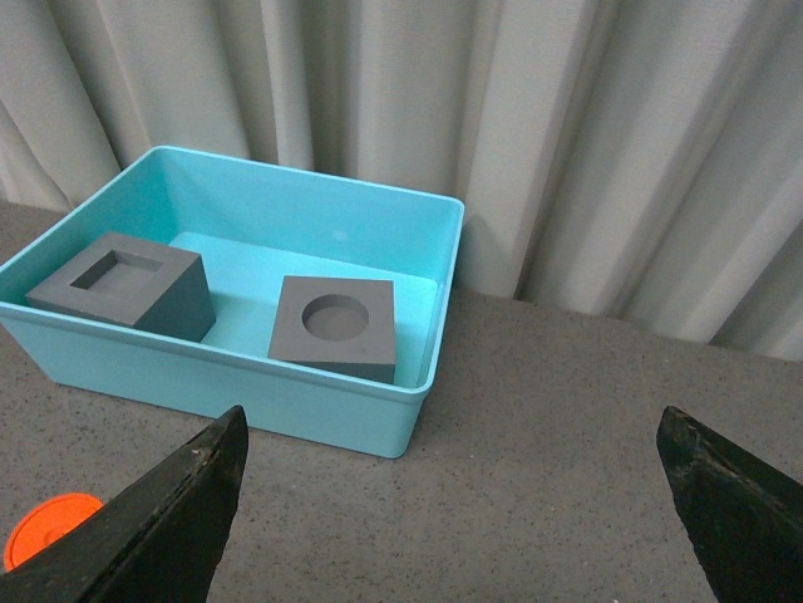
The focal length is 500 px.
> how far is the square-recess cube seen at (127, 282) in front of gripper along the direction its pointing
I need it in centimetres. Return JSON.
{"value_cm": 28.1}
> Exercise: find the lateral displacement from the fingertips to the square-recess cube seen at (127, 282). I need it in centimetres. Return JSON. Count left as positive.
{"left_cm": 23.1}
